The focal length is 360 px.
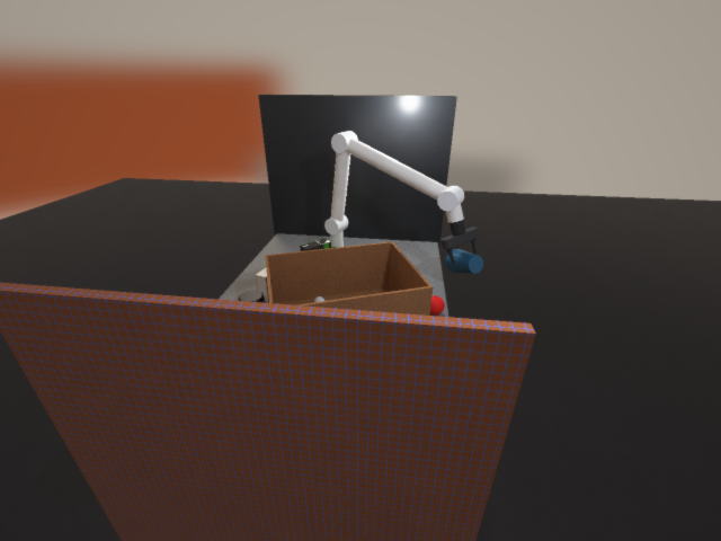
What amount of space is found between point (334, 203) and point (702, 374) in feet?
7.424

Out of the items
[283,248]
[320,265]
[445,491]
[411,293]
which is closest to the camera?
[445,491]

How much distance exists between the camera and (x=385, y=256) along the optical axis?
3.829 feet

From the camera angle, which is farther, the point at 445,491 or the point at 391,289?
the point at 391,289

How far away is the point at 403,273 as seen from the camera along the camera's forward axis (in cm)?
107.0

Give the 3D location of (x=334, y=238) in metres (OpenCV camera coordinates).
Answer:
(-0.101, -0.122, 1.366)

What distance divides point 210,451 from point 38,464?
59.15 inches

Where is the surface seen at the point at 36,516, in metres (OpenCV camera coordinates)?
(-1.201, 0.912, 1.331)

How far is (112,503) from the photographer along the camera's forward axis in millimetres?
744

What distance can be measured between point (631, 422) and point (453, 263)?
4.515 feet

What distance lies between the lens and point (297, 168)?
59.39 inches

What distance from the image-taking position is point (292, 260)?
1087 millimetres

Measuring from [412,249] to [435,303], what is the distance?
49.1 centimetres

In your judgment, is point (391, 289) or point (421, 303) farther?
point (391, 289)

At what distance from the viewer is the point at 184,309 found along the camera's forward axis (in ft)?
1.559

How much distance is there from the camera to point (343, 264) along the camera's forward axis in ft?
3.735

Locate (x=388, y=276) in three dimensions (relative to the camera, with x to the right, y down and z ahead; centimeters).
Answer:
(9.3, 2.1, 120.5)

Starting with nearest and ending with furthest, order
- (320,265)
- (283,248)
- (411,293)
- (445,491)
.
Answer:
1. (445,491)
2. (411,293)
3. (320,265)
4. (283,248)

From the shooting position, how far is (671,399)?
6.020 ft

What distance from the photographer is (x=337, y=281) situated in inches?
45.72

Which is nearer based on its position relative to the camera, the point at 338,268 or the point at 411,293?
the point at 411,293

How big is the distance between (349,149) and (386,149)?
29.7 centimetres

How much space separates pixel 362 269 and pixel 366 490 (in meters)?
0.672
